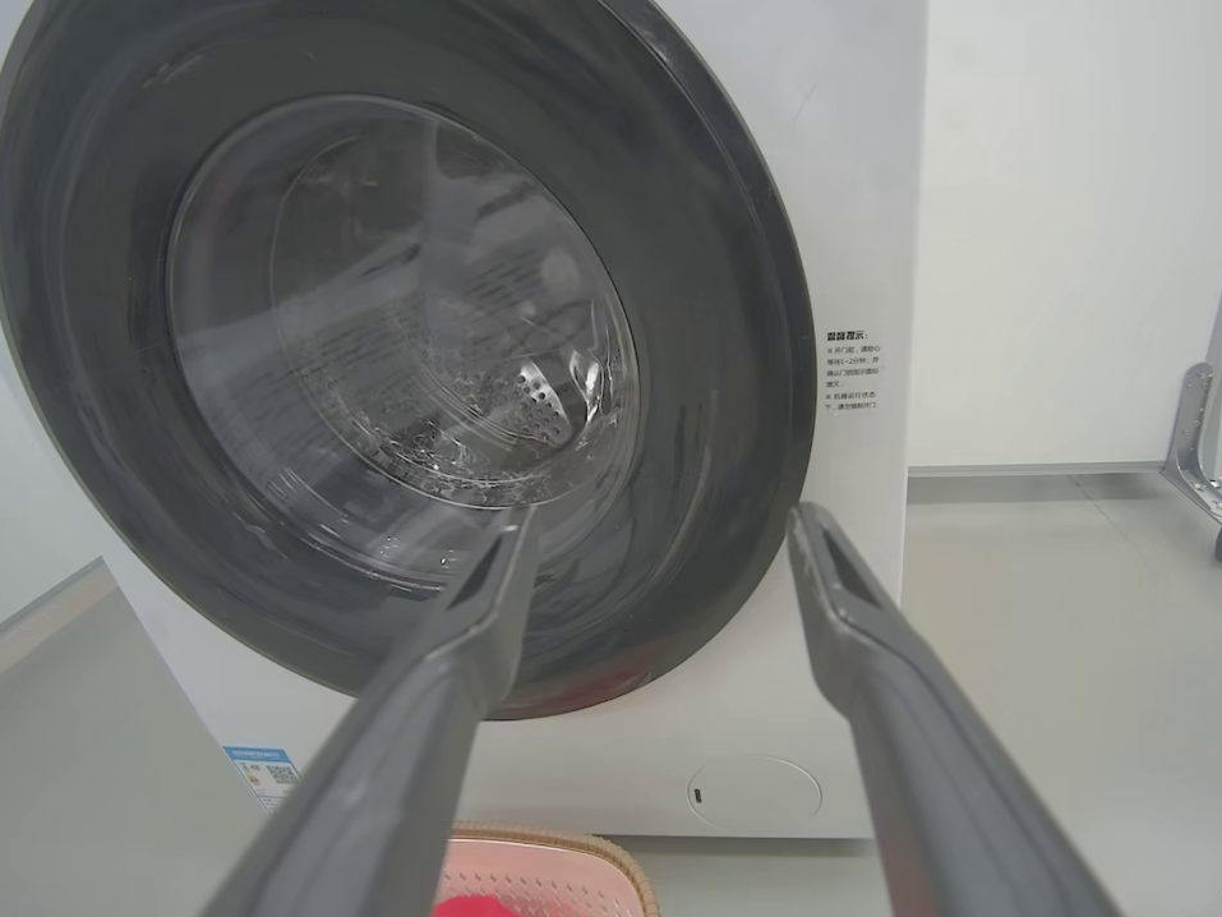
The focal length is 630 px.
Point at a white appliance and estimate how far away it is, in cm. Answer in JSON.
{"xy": [711, 751], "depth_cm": 51.5}
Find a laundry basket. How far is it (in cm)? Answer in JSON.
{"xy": [563, 876], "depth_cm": 47.6}
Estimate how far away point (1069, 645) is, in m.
0.80
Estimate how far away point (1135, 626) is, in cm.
81.7
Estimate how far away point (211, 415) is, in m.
0.43
